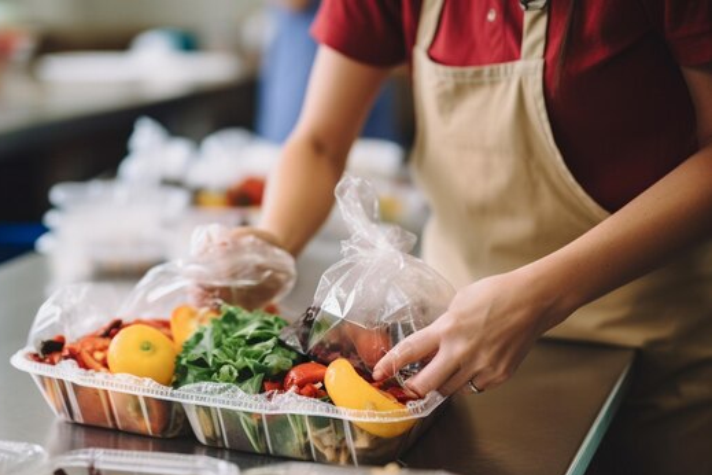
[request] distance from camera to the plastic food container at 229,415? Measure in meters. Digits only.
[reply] 1.47
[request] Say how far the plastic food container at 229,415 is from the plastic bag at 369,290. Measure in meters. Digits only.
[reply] 0.19
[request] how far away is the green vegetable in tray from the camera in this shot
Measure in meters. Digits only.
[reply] 1.53
